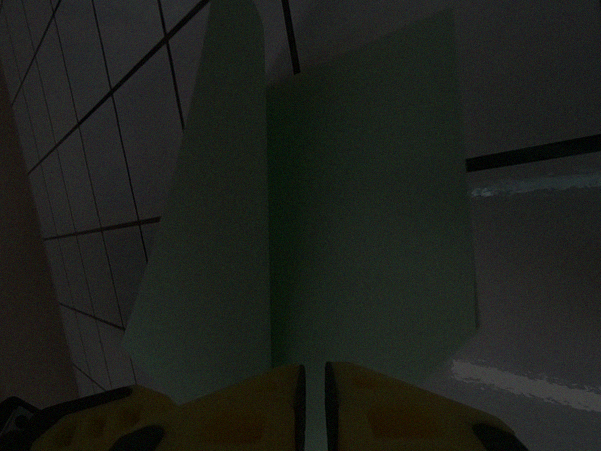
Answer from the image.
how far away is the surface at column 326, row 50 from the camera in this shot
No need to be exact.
Around 15 cm.
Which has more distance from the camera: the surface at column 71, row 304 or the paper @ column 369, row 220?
The surface at column 71, row 304.
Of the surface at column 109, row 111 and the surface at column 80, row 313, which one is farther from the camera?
The surface at column 80, row 313.
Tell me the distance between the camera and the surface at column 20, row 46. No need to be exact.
Around 49 cm.
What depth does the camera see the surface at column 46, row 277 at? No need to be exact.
Around 64 cm.
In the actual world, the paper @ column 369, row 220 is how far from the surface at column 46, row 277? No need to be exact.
Around 66 cm.
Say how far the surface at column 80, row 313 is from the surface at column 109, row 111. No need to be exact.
Around 32 cm.
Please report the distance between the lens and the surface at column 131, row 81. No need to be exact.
Around 28 cm.
